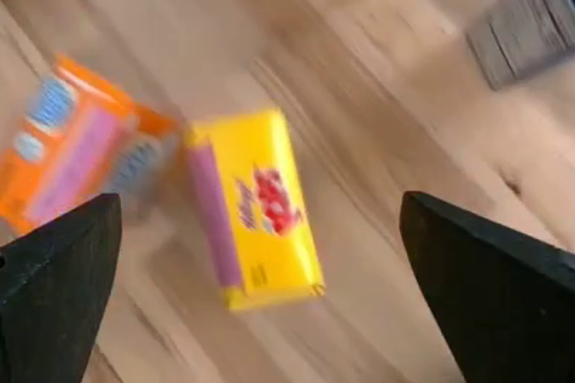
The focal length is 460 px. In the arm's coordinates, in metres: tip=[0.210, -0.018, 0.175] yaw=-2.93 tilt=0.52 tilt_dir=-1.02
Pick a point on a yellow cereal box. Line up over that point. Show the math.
Yellow cereal box: pixel (239, 150)
Spot straight below the gripper: (284, 203)
Error right in the picture: about -0.016 m
Error up in the picture: about 0.020 m
Picture right, in the arm's axes = (cos(yaw), sin(yaw)) = (cos(-2.93), sin(-2.93)) = (-0.978, -0.210)
Picture up, in the arm's axes = (-sin(yaw), cos(yaw)) = (0.210, -0.978)
Move = error right * picture right + error up * picture up = -0.016 * (-0.978, -0.210) + 0.020 * (0.210, -0.978) = (0.020, -0.016) m
Goal = tip + move = (0.210, -0.018) + (0.020, -0.016) = (0.230, -0.034) m
Distance to move = sqrt(0.020^2 + (-0.016)^2) = 0.026 m
Lined up before the move (within 0.02 m)? 0.026 >= 0.02, so no
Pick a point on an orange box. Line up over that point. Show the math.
Orange box: pixel (50, 172)
Spot straight below the gripper: (284, 203)
Error right in the picture: about -0.094 m
Error up in the picture: about 0.012 m
Picture right, in the arm's axes = (cos(yaw), sin(yaw)) = (cos(-2.93), sin(-2.93)) = (-0.978, -0.210)
Picture up, in the arm's axes = (-sin(yaw), cos(yaw)) = (0.210, -0.978)
Move = error right * picture right + error up * picture up = -0.094 * (-0.978, -0.210) + 0.012 * (0.210, -0.978) = (0.094, 0.008) m
Goal = tip + move = (0.210, -0.018) + (0.094, 0.008) = (0.304, -0.010) m
Distance to move = sqrt(0.094^2 + 0.008^2) = 0.094 m
Lined up before the move (within 0.02 m)? 0.094 >= 0.02, so no
